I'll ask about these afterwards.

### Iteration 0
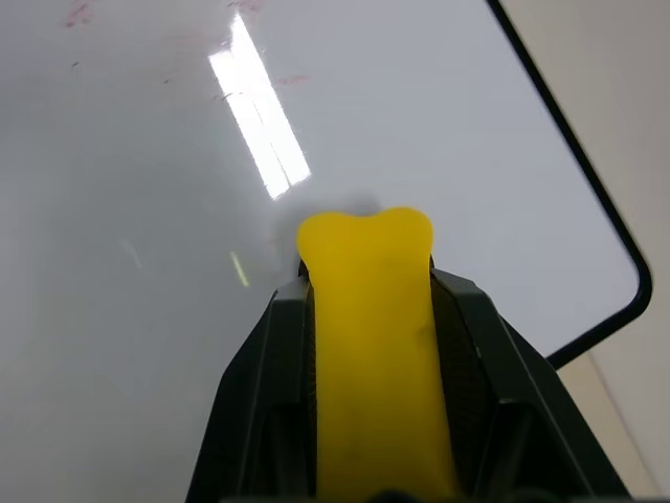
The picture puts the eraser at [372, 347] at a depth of 0.085 m.
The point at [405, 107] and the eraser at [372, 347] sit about 0.074 m from each other.

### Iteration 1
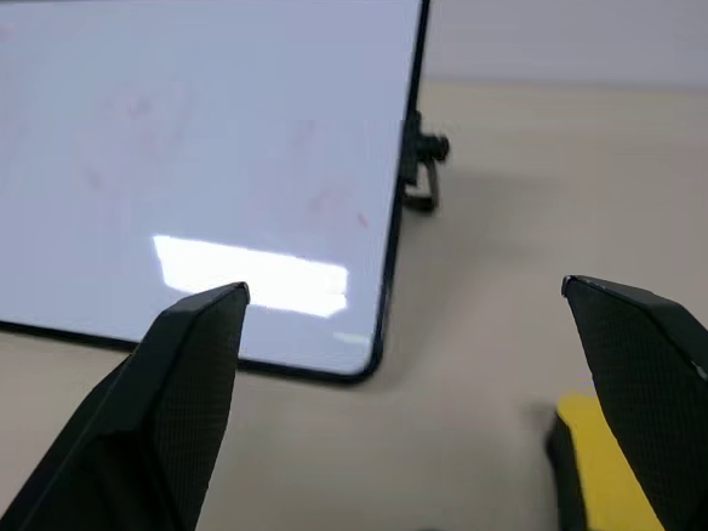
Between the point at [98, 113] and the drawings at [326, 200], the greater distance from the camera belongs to the point at [98, 113].
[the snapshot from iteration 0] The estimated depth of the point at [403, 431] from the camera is 0.077 m.
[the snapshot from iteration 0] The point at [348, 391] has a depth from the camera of 0.080 m.
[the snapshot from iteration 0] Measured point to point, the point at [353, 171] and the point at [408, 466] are 0.076 m apart.
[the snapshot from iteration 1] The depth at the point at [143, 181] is 0.237 m.
